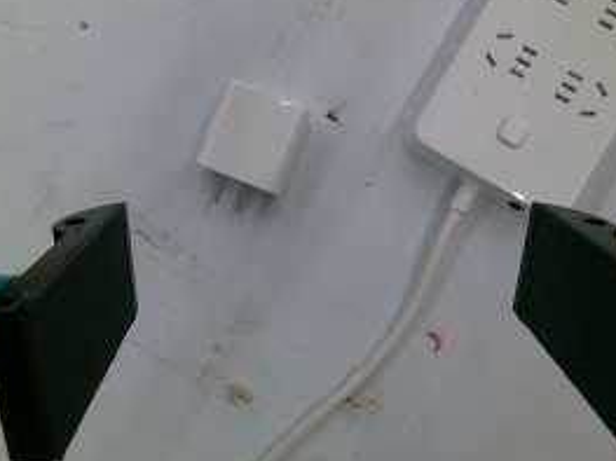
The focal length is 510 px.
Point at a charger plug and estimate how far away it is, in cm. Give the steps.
Pixel: (249, 139)
Edges: (212, 120), (299, 155)
Size in the image = √((299 − 212)² + (155 − 120)²) = 94 px
Physical size ≈ 5.0 cm
Depth = focal length × physical size / size in the image = 510 × 5.0 / 94 = 27.1 cm
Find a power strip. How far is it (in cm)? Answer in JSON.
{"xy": [567, 57], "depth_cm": 24.8}
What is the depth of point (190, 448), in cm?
28.3
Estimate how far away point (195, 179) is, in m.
0.288
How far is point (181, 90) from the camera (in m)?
0.292
